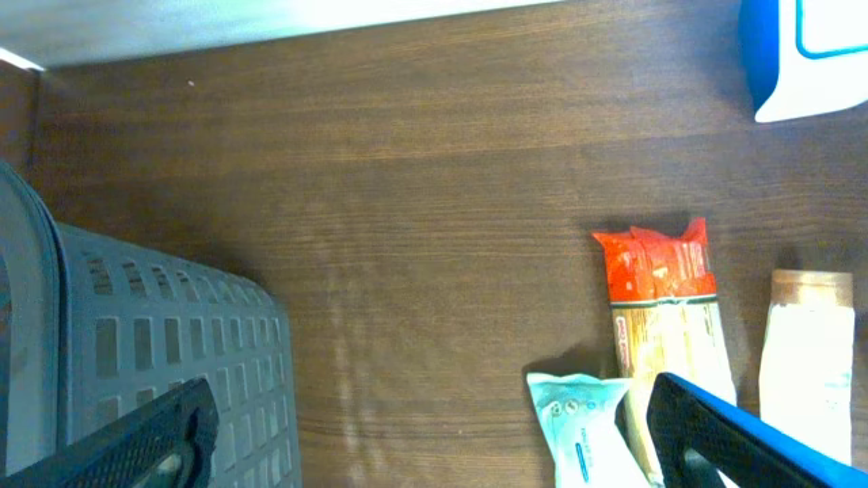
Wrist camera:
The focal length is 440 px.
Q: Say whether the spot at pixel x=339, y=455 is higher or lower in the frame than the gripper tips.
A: In the frame, the spot at pixel x=339, y=455 appears lower than the gripper tips.
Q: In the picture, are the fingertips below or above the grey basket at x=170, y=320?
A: The fingertips appear below the grey basket at x=170, y=320 in the picture.
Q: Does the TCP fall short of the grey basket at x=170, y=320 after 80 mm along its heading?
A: yep
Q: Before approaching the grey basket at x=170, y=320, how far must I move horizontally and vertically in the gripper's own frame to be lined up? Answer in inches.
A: Go 6.2 in to the left and 3.2 in down.
